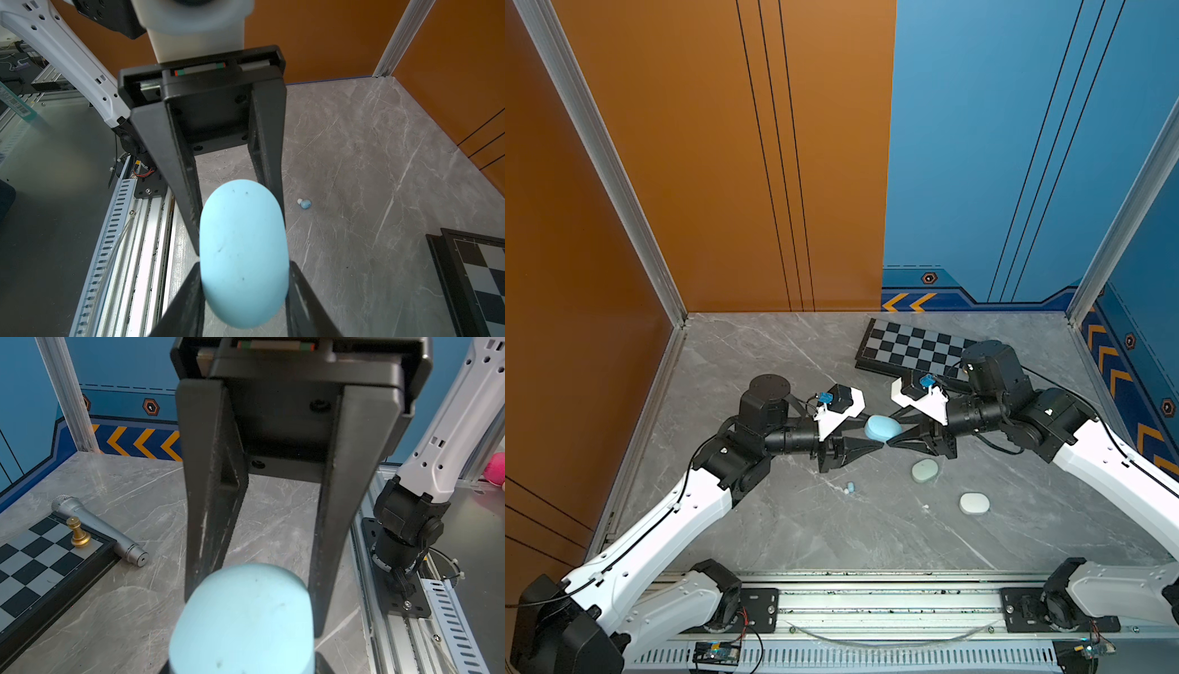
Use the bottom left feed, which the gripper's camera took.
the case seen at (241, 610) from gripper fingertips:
2.6 cm
